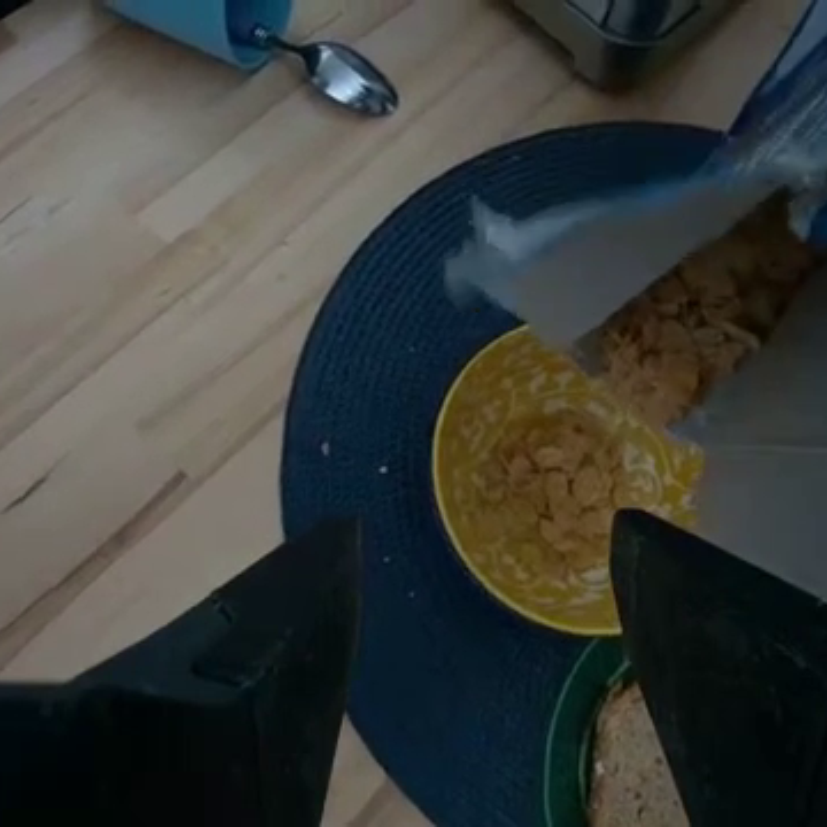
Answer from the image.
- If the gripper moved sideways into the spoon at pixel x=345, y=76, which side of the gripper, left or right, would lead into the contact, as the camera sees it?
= left
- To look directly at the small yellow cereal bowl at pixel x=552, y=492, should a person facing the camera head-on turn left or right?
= left
